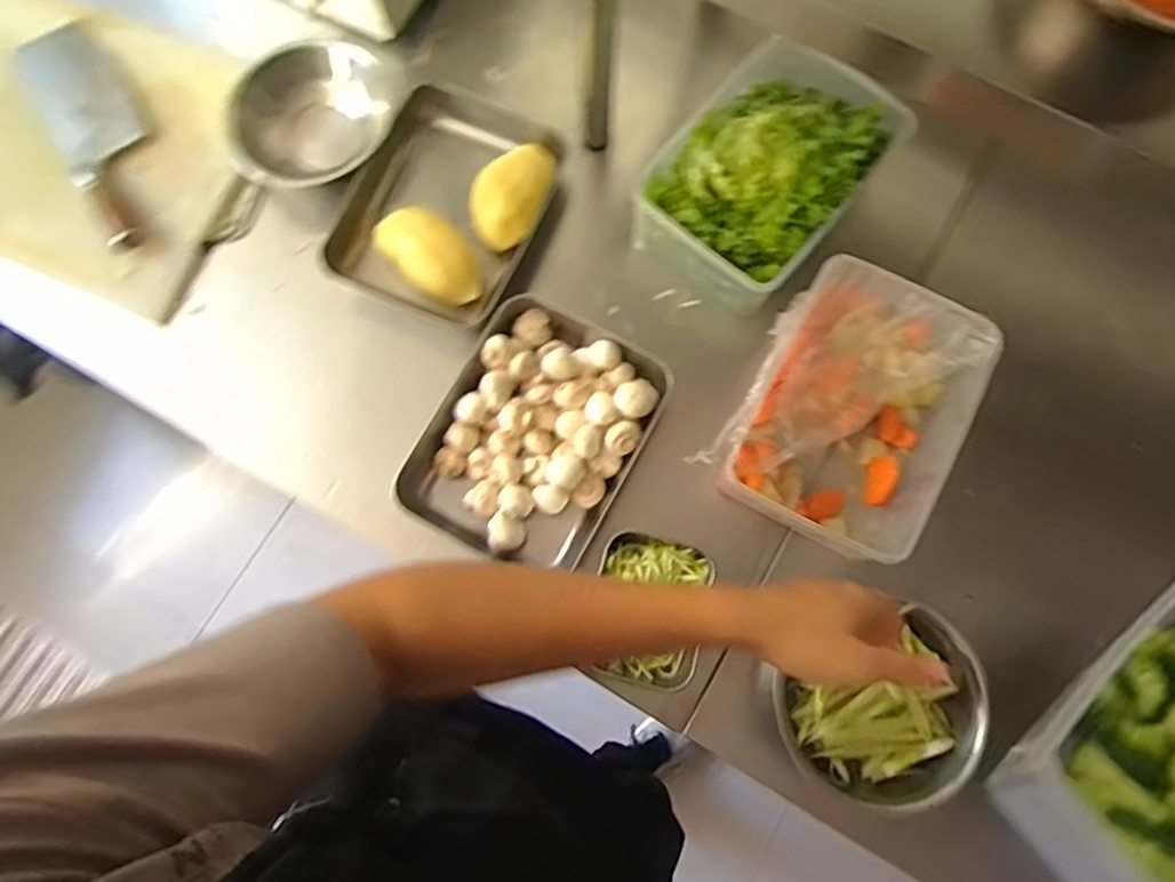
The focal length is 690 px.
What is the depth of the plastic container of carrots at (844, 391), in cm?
68.7
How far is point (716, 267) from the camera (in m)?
0.689
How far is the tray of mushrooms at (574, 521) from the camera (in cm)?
70.6
